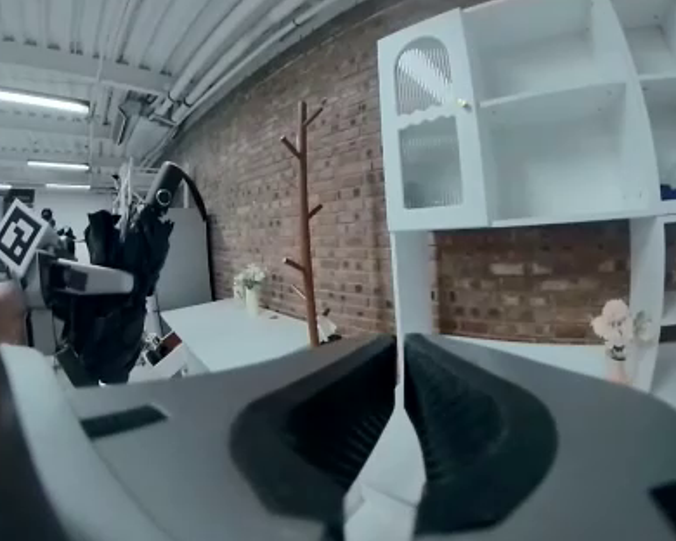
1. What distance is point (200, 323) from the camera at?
1.664 m.
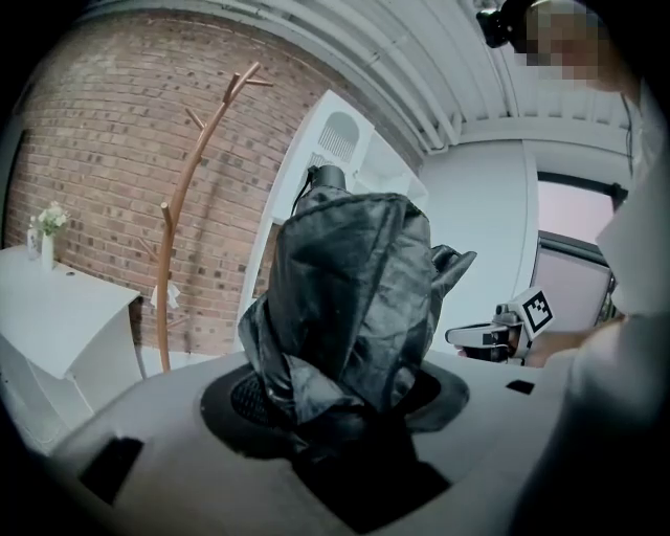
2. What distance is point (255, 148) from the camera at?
0.666 m.
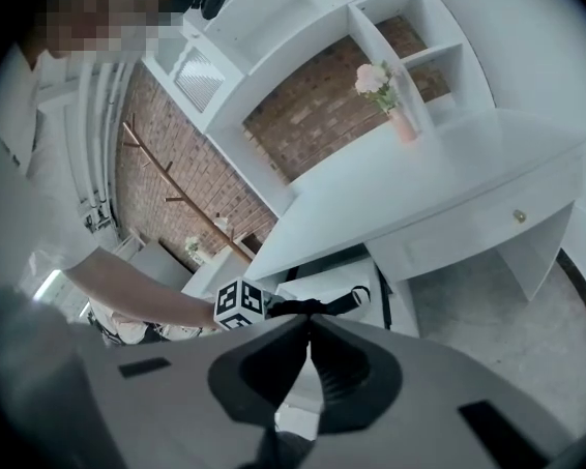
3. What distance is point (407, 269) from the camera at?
0.273 m.
